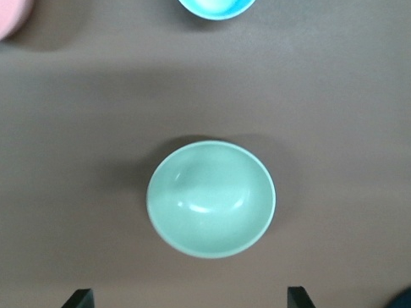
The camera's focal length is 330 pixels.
The green bowl near (212,197) lies at roughly 39.2cm from the camera.
The surface at (282,113) has a depth from the camera of 36.7cm.
The camera sees the surface at (58,19) at a depth of 34.3cm.
The estimated depth of the surface at (142,131) from the camera is 37.8cm.
